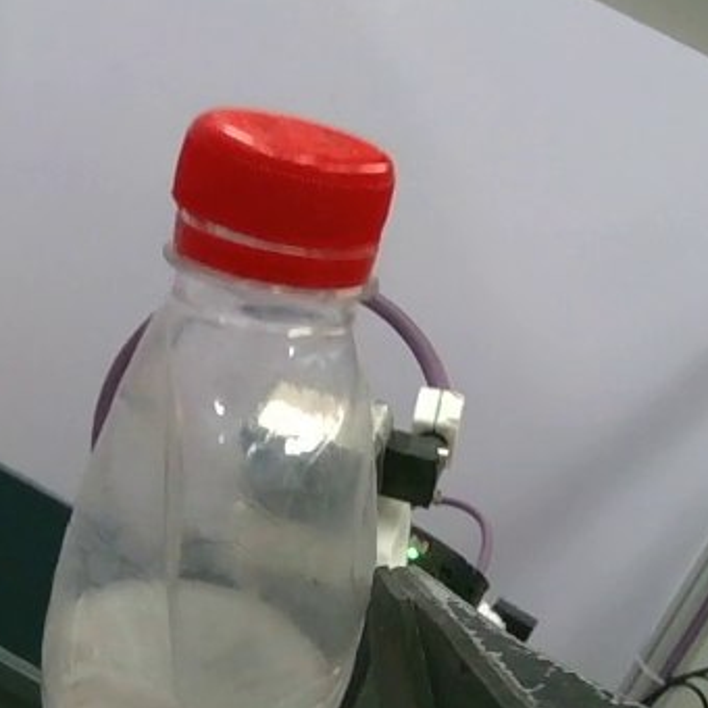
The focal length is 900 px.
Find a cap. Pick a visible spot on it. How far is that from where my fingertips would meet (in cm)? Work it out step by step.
Where the fingertips would meet: at (183, 580), depth: about 14.8 cm
Cap: at (280, 178), depth: about 12.3 cm
Ahead = object depth - fingertip depth = 12.3 - 14.8 = -2.5 cm
Right of the fingertips: about 1.4 cm
Down from the fingertips: about -5.9 cm
Straight-line distance = sqrt(ahead^2 + right^2 + down^2) = sqrt((-2.5)^2 + 1.4^2 + (-5.9)^2) = 6.6 cm
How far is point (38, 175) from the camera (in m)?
0.88
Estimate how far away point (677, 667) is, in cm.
79.3
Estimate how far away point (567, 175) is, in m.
0.80
